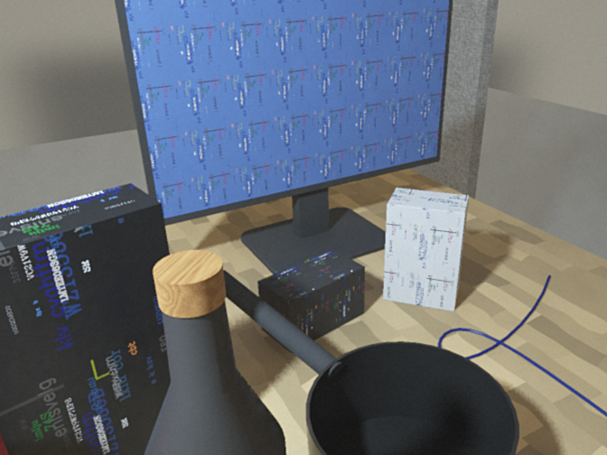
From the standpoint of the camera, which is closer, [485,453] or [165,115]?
[485,453]

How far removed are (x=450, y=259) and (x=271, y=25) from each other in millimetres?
389

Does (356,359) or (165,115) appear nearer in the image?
(356,359)

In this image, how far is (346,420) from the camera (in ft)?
1.73

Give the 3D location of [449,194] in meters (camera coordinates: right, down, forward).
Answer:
(0.192, -0.043, 0.696)

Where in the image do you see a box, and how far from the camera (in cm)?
(424,247), 68.3 cm

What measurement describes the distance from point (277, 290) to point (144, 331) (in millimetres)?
232

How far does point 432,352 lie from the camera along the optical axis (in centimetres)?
50.1

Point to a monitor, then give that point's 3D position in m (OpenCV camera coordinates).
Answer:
[284, 108], at (-0.028, -0.171, 0.774)

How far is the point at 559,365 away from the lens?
0.61 m

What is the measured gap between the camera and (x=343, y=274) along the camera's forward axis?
26.04 inches

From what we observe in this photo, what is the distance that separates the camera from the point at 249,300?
54.7 centimetres

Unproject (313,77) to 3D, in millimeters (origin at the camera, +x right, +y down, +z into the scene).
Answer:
(15, -218, 778)

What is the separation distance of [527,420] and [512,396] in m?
0.03

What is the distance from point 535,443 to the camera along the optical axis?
510 mm

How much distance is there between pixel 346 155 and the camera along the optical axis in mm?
858

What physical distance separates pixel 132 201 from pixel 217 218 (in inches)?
23.52

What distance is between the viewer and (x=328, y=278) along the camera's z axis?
0.66 m

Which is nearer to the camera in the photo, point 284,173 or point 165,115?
point 165,115
